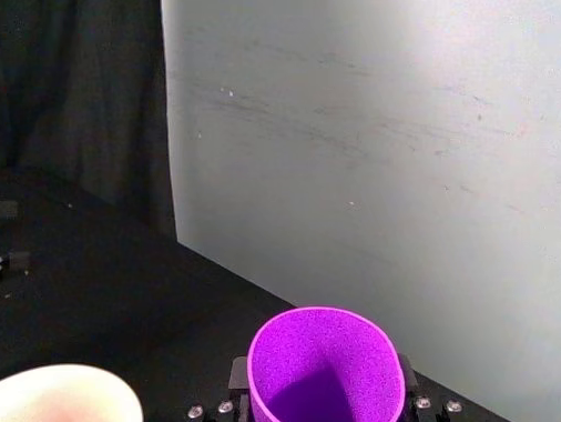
The spot at (289, 66) — depth?
a. 9.5 centimeters
b. 82.6 centimeters
c. 40.2 centimeters
d. 19.6 centimeters
b.
The spot at (73, 101) — depth?
a. 92.7 centimeters
b. 54.9 centimeters
a.
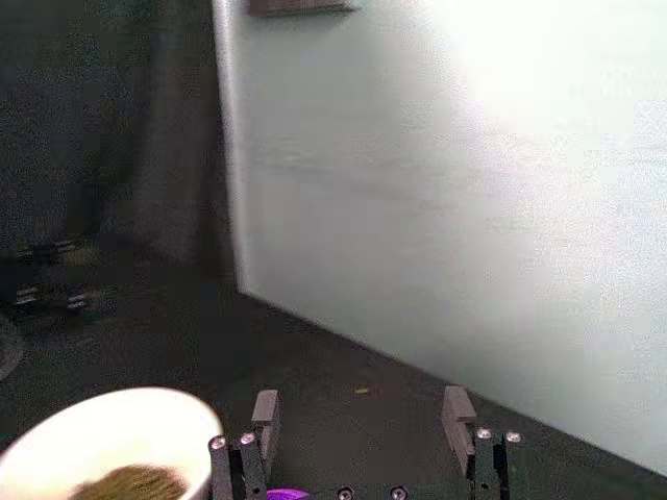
The spot at (581, 386) — depth?
a. 146.8 centimeters
b. 68.7 centimeters
c. 32.1 centimeters
d. 15.0 centimeters
b.
The spot at (439, 40) — depth?
a. 644.6 centimeters
b. 305.8 centimeters
c. 145.1 centimeters
d. 68.8 centimeters
d.
